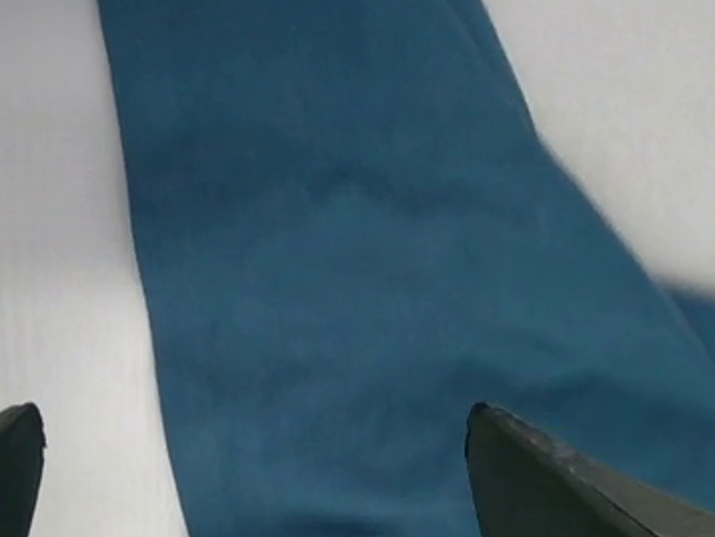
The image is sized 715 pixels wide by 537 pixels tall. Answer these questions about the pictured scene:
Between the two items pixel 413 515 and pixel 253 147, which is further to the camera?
pixel 413 515

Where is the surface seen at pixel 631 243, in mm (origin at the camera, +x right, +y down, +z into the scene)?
(96, -8, 291)

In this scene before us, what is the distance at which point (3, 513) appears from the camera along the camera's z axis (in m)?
0.118

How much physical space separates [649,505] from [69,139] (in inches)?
7.69

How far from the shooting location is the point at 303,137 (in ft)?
0.821

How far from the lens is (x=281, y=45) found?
0.240 meters

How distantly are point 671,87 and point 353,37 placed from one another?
0.109 metres

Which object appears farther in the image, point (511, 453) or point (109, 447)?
point (109, 447)

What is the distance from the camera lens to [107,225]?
24.3 centimetres

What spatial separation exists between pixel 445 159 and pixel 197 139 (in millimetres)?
81

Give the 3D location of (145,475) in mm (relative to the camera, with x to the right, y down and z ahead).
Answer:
(-76, 75, 273)

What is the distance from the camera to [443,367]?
287 millimetres

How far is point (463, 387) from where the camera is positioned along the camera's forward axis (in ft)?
0.958

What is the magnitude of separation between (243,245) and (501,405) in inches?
4.57

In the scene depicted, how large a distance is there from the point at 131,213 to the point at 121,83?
40mm

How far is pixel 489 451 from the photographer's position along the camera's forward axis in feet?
0.456

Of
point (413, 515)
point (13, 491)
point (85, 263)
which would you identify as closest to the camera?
point (13, 491)

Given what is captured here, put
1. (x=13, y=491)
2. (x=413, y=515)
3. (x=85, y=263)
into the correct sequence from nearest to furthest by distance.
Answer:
(x=13, y=491), (x=85, y=263), (x=413, y=515)

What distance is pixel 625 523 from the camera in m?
0.090

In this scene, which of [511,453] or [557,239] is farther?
[557,239]

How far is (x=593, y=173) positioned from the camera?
0.279m

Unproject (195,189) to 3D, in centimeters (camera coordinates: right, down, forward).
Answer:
(-5.1, -2.5, 24.7)

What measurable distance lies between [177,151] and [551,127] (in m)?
0.122
